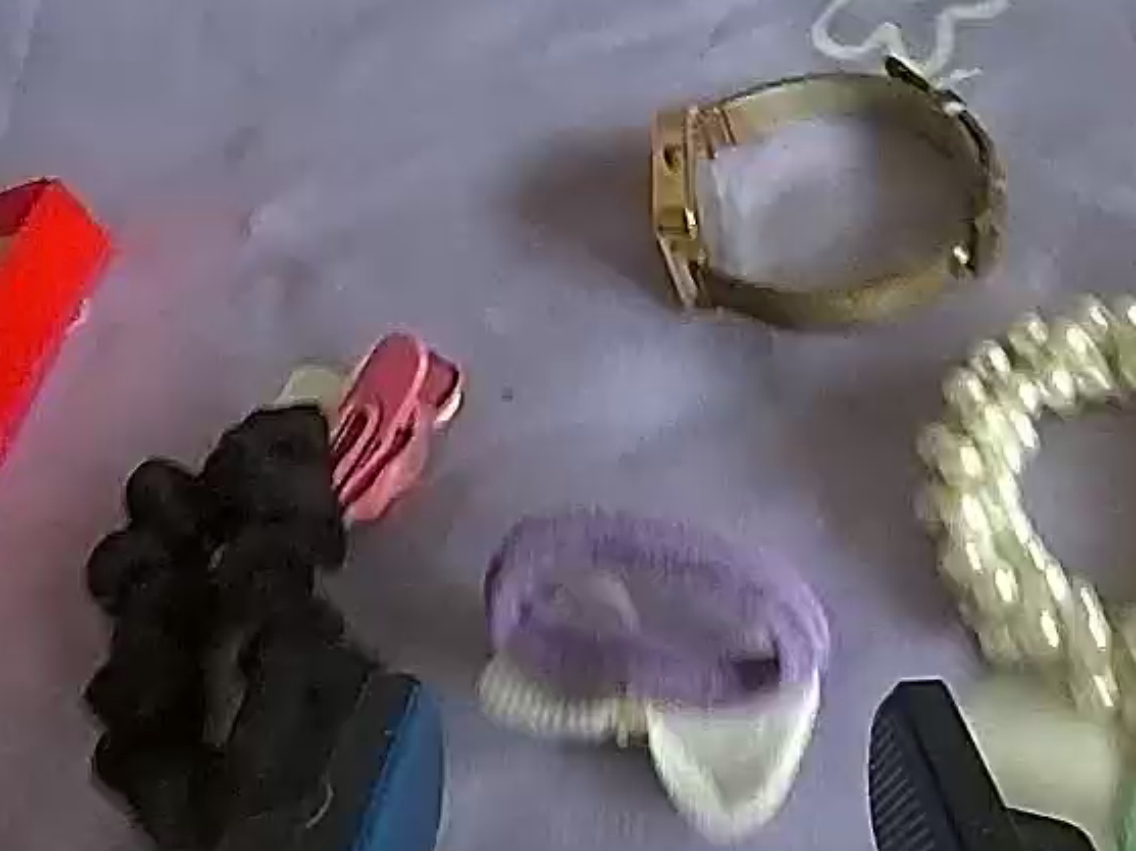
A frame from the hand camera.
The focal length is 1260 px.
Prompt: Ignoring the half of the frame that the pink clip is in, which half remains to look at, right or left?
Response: right

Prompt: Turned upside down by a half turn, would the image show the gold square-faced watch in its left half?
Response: yes

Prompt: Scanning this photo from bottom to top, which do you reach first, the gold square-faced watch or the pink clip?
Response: the pink clip

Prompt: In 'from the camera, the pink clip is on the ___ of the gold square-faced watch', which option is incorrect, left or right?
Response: right

